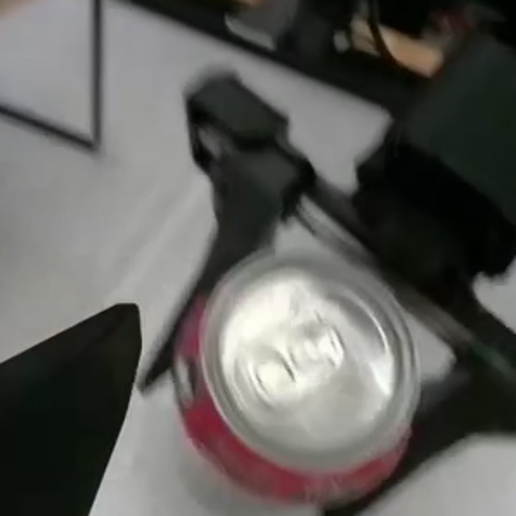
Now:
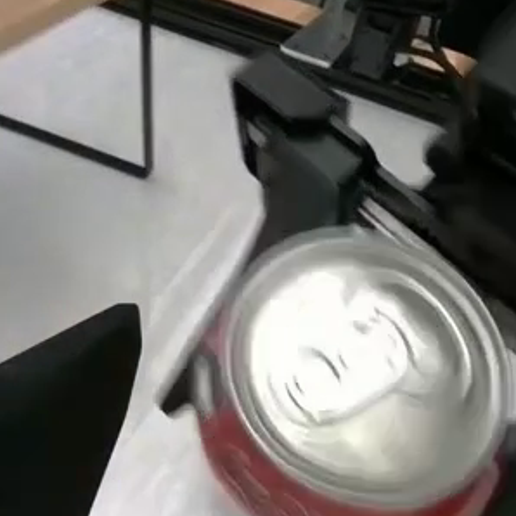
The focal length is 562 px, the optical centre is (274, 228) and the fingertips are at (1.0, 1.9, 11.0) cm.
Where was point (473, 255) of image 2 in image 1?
[395, 254]
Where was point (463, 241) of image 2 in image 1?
[387, 244]
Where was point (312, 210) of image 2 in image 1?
[260, 215]
